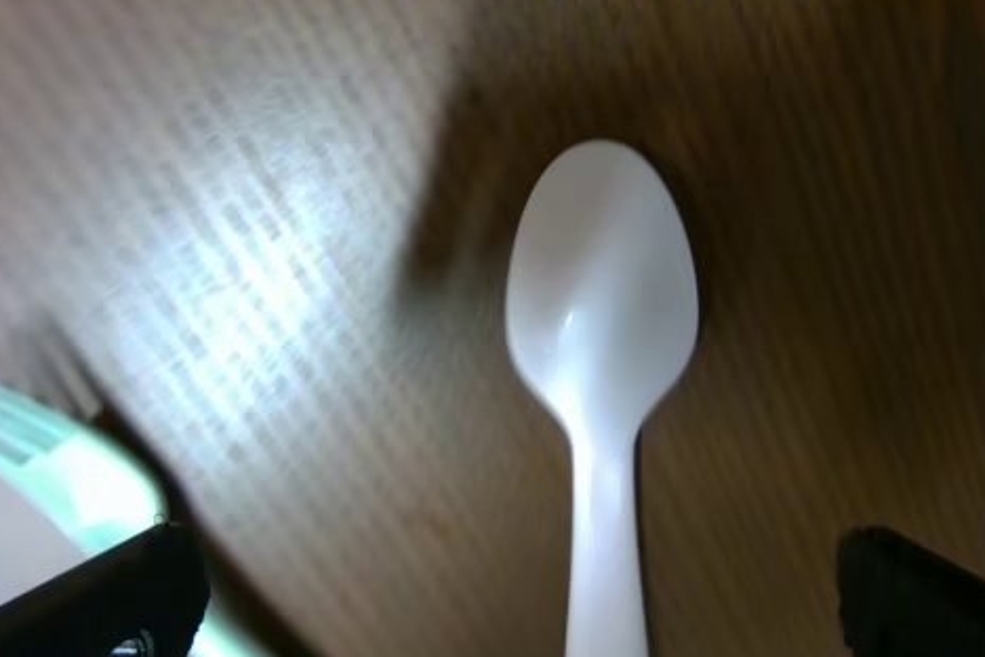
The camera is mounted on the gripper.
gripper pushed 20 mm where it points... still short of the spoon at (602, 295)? Yes
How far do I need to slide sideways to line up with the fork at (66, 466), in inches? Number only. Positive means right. -3.7
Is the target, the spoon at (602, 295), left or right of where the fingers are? right
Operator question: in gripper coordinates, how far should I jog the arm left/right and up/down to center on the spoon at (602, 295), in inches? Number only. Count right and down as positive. [0.7, -0.9]
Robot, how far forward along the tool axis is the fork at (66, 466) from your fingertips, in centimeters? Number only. 4.4
